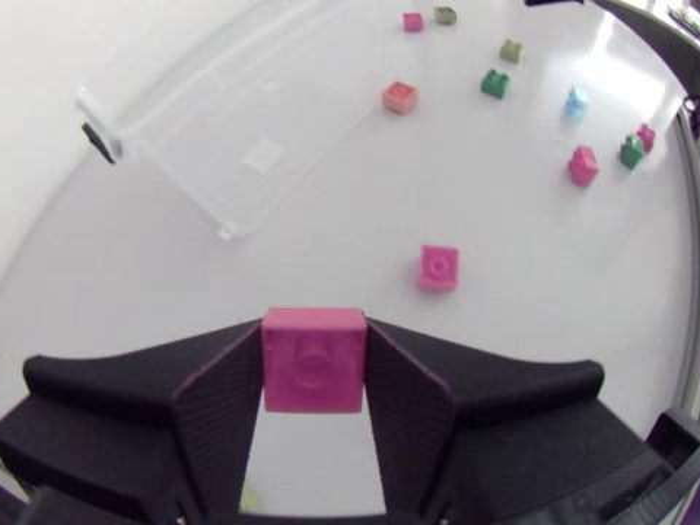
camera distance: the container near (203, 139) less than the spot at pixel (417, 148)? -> yes
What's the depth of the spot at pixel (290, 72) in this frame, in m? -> approx. 0.21m
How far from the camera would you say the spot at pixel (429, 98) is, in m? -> approx. 0.36m
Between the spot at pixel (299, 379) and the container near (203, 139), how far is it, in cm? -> approx. 17cm
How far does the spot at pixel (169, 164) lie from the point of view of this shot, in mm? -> approx. 177mm
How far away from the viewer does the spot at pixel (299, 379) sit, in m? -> approx. 0.09m
